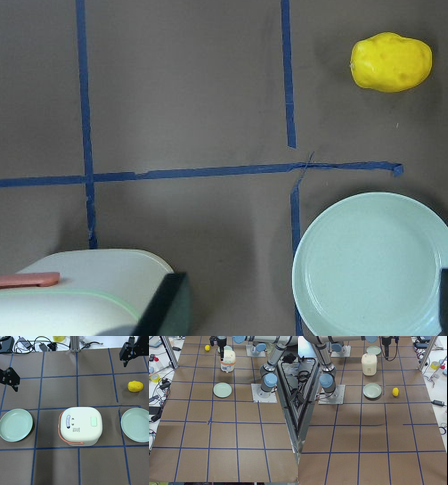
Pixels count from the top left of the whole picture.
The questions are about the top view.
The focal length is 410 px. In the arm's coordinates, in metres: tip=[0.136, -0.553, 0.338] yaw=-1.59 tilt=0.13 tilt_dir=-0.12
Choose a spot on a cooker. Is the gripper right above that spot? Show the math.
Cooker: at (84, 282)
Where the gripper would land: (288, 187)
Error right in the image ≈ -0.185 m
Error up in the image ≈ -0.066 m
Image right, in the arm's axes = (cos(yaw), sin(yaw)) = (cos(-1.59), sin(-1.59)) = (-0.019, -1.000)
Image up, in the arm's axes = (-sin(yaw), cos(yaw)) = (1.000, -0.019)
Move = error right × image right + error up × image up = -0.185 × (-0.019, -1.000) + (-0.066) × (1.000, -0.019) = (-0.062, 0.186) m
New position = tip + move = (0.136, -0.553) + (-0.062, 0.186) = (0.074, -0.367) m
Distance to move = √((-0.062)² + 0.186²) = 0.196 m
Lined up (within 0.02 m)? 0.196 ≥ 0.02, so no
